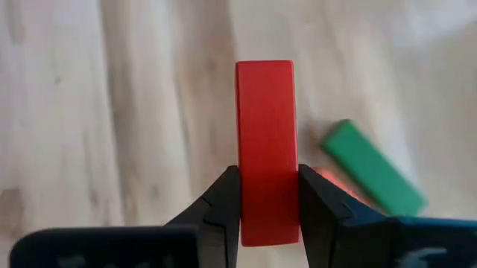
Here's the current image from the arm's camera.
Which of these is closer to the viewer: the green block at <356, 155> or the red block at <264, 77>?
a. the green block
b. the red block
b
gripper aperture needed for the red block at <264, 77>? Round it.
2 centimeters
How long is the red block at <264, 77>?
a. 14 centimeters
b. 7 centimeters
b
